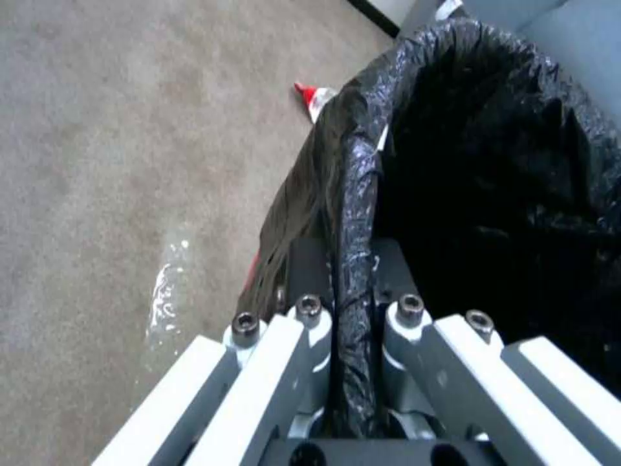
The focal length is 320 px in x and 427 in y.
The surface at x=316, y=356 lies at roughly 8.6 cm from the camera.
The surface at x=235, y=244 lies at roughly 54.6 cm from the camera.
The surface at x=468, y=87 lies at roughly 17.0 cm from the camera.
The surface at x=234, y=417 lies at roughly 6.2 cm from the camera.
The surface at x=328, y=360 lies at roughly 8.8 cm from the camera.
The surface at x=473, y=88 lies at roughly 17.2 cm from the camera.
